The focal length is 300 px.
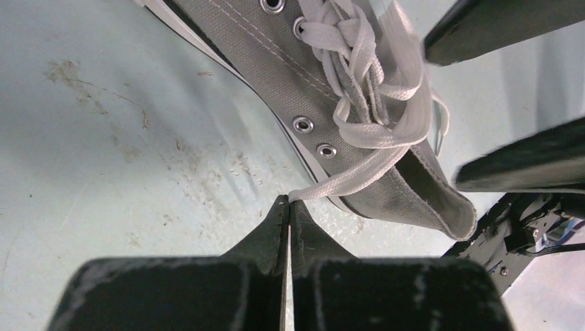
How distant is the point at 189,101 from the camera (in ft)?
0.475

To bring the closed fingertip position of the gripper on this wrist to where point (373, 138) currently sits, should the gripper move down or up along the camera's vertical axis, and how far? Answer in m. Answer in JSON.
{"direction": "up", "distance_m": 0.028}

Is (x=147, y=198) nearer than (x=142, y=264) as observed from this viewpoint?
No

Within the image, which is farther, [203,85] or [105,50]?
[203,85]

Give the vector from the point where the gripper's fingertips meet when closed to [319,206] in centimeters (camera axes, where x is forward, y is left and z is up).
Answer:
(5.0, -1.9, -0.9)

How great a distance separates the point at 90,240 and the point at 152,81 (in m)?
0.080

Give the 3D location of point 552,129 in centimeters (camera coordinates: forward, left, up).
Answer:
(6.2, -5.5, 0.8)

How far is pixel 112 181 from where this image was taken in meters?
0.137

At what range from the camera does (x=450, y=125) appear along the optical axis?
9.66 inches

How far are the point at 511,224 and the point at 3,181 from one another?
0.420m

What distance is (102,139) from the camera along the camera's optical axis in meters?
0.131

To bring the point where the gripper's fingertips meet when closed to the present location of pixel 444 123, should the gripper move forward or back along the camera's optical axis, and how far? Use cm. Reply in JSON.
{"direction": "forward", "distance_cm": 9.2}

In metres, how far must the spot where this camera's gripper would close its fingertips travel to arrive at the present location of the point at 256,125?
0.047

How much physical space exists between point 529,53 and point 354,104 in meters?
0.270

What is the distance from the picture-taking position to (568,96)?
0.334 metres

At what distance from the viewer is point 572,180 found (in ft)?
0.235

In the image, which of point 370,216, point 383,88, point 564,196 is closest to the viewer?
point 383,88

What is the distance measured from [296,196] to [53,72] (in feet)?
0.366

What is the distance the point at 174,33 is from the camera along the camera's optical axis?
0.134 metres

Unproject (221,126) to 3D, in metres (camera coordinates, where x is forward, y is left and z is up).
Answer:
(0.155, 0.038, 0.021)

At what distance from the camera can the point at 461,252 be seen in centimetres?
29.9

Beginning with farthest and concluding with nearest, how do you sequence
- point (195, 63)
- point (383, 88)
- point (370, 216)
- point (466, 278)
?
1. point (370, 216)
2. point (195, 63)
3. point (383, 88)
4. point (466, 278)

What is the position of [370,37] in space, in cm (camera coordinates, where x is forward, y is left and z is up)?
(10.4, -2.7, 4.6)

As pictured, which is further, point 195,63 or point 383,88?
point 195,63

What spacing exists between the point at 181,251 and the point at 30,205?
2.71 inches

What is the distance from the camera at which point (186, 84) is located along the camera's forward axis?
0.467 ft

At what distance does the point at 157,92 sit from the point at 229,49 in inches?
1.86
